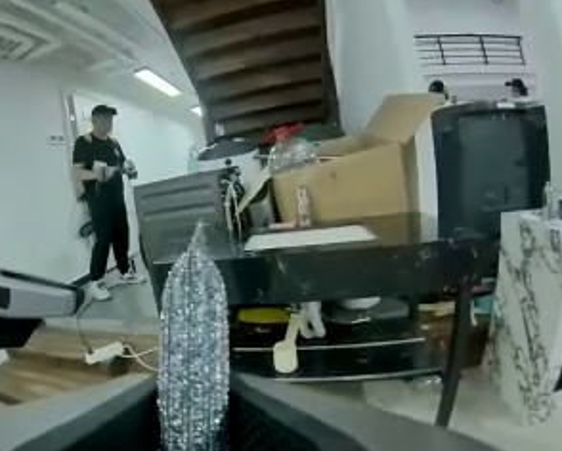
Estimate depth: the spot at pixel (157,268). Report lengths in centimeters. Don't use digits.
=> Eighty-six centimetres.
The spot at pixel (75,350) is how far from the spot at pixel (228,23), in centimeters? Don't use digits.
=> Two hundred seventy-seven centimetres.
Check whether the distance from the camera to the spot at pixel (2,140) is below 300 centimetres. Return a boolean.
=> True
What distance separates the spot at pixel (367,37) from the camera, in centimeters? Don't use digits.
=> One hundred seventy-two centimetres.
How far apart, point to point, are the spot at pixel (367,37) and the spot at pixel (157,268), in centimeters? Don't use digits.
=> One hundred eighty-seven centimetres.
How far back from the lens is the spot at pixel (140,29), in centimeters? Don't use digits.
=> Two hundred forty centimetres.
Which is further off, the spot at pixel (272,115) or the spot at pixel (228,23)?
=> The spot at pixel (272,115).
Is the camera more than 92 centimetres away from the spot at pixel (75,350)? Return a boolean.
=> True
